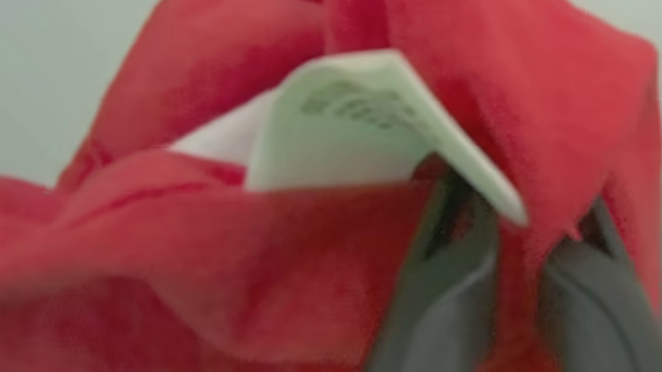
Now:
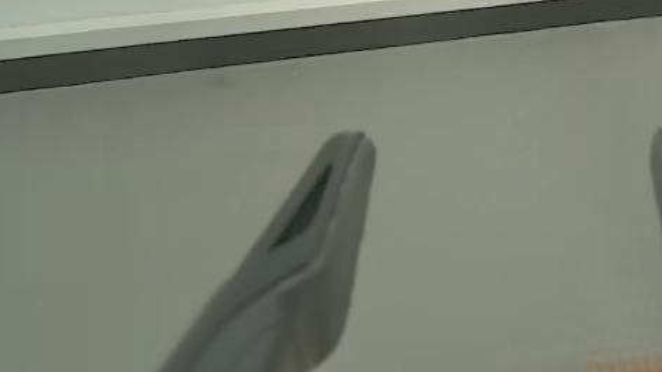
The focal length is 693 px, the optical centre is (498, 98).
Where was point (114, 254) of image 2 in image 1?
out of view
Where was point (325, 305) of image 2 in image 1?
on the gripper
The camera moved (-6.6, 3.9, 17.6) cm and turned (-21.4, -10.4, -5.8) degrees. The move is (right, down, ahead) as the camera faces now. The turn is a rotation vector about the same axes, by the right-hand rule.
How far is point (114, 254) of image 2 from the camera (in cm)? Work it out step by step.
In image 1: out of view, so can't triangulate
Depth by eye ≈ 52.4 cm
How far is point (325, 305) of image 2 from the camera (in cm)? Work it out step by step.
In image 1: it moves with the camera, so can't triangulate
Depth by eye ≈ 8.8 cm
